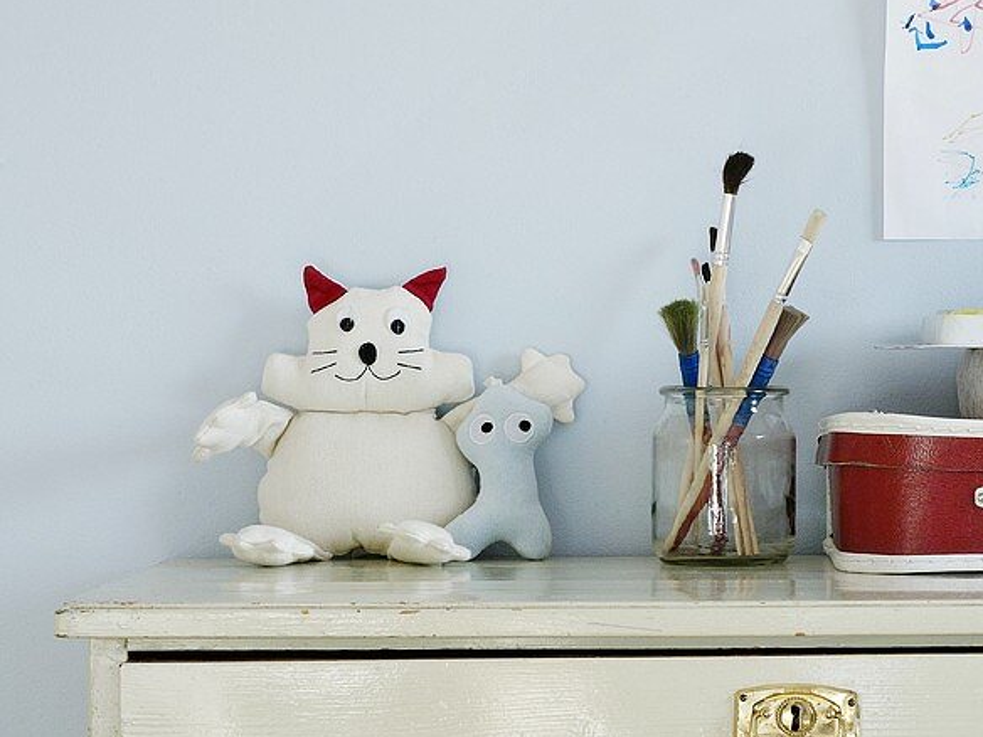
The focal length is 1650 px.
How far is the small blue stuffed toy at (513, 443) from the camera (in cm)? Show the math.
Edges: (524, 353), (483, 552)
True size parallel to the image plane ≈ 18.1 cm
Size in pixels = √((524 - 483)² + (552 - 353)²) = 203 px
Depth = focal length × true size / size in pixels = 1650 × 18.1 / 203 = 147.1 cm
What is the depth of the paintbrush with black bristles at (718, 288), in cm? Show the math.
Edges: (729, 156), (708, 393)
True size parallel to the image plane ≈ 20.2 cm
Size in pixels = √((729 - 708)² + (393 - 156)²) = 238 px
Depth = focal length × true size / size in pixels = 1650 × 20.2 / 238 = 140.0 cm
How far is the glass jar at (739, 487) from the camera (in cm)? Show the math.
Edges: (723, 389), (723, 564)
True size parallel to the image plane ≈ 14.8 cm
Size in pixels = 564 - 389 = 175 px
Depth = focal length × true size / size in pixels = 1650 × 14.8 / 175 = 139.5 cm
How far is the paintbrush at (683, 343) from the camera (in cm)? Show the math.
Edges: (685, 298), (685, 389)
True size parallel to the image plane ≈ 7.7 cm
Size in pixels = 389 - 298 = 91 px
Depth = focal length × true size / size in pixels = 1650 × 7.7 / 91 = 139.6 cm
